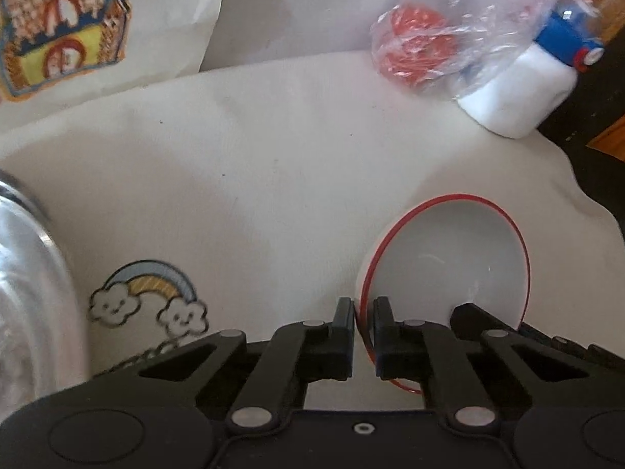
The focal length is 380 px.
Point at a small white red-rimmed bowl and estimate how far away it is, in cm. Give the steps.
Location: (454, 249)
Opposite edges: (423, 202), (449, 318)
Apparent size = √((449 − 423)² + (318 − 202)²) = 119 px
Physical size ≈ 5.5 cm
Depth = focal length × physical size ÷ apparent size = 380 × 5.5 ÷ 119 = 17.6 cm
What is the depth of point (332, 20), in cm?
28.4
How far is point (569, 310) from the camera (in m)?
0.27
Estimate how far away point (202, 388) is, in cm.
6.6
